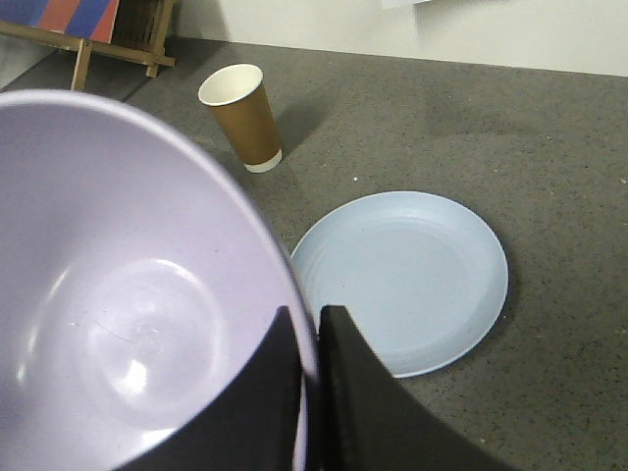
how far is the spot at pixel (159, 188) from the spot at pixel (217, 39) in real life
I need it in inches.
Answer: 38.4 inches
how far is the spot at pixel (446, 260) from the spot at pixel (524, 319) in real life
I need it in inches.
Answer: 3.6 inches
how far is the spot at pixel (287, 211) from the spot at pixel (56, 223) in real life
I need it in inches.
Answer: 18.3 inches
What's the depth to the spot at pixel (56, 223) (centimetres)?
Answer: 14.9 centimetres
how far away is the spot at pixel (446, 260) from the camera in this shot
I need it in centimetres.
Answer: 49.0 centimetres
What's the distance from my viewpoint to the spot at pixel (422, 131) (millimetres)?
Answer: 647 millimetres
